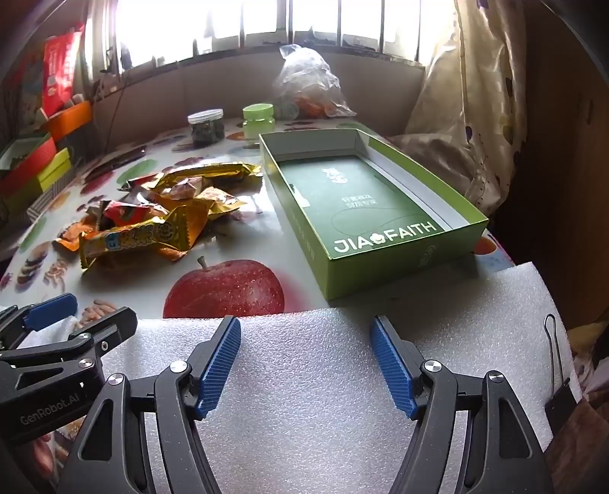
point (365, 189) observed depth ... 0.235 metres.
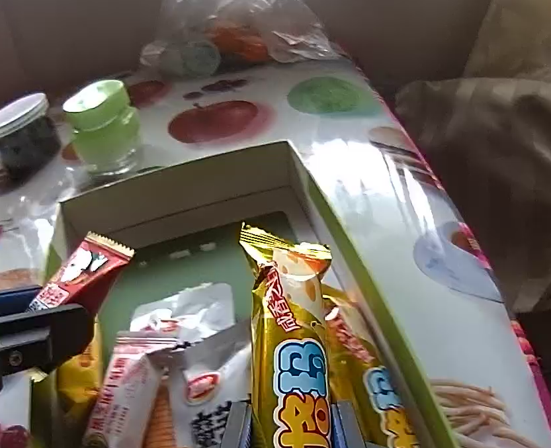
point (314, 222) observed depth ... 0.227 metres.
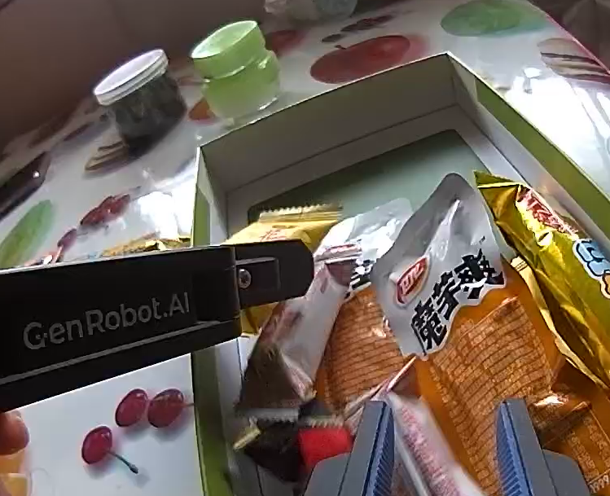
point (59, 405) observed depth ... 0.229 metres.
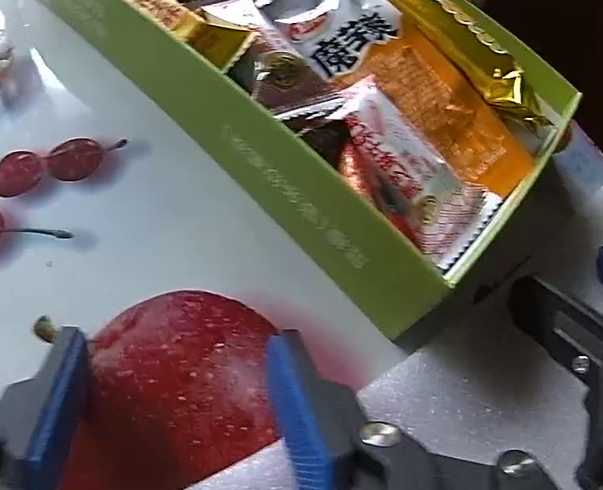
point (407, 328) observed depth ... 0.138 metres.
